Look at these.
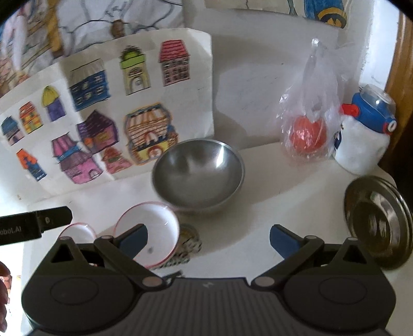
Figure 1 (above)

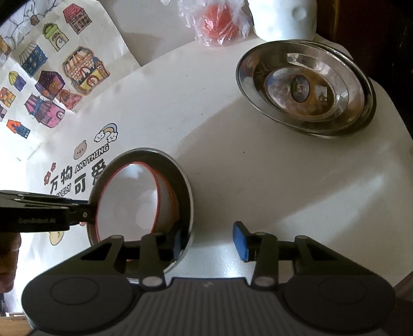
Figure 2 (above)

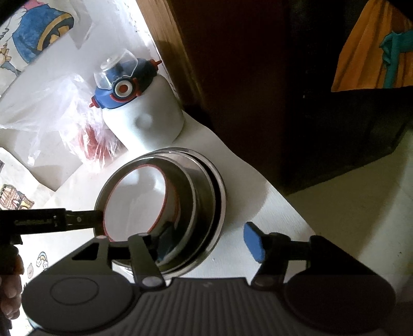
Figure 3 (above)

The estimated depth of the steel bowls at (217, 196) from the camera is 19.9 cm.
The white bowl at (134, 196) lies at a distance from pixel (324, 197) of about 90.0 cm.
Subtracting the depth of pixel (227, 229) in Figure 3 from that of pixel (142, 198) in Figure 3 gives -3.9 cm.
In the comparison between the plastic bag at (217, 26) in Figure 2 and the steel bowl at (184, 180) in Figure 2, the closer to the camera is the steel bowl.
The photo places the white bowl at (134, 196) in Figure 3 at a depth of 17.1 cm.
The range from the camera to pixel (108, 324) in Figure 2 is 3.3 cm.
